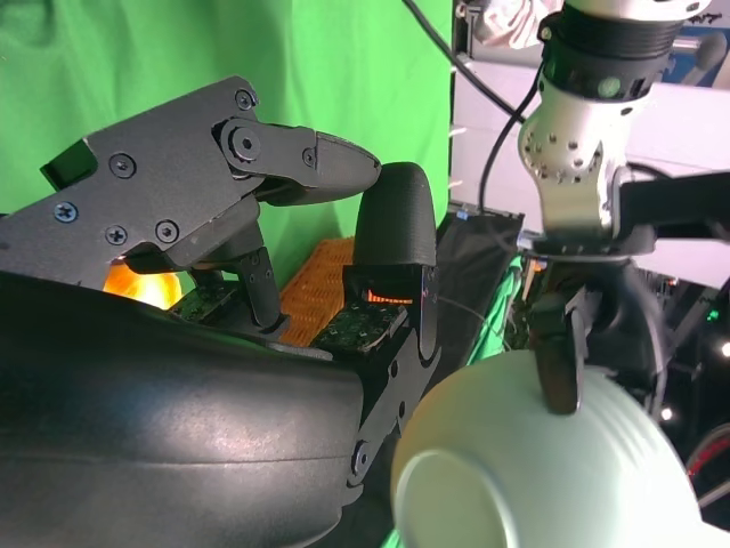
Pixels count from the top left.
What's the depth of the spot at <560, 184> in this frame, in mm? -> The depth is 301 millimetres.
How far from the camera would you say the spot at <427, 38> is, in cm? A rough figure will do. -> 55 centimetres.
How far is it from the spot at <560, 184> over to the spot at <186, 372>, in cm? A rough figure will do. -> About 29 centimetres apart.
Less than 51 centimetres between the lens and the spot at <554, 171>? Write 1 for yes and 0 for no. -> 1
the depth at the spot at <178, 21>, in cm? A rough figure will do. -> I'd say 25 centimetres.
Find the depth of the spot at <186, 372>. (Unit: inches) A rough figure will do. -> That's 3 inches.
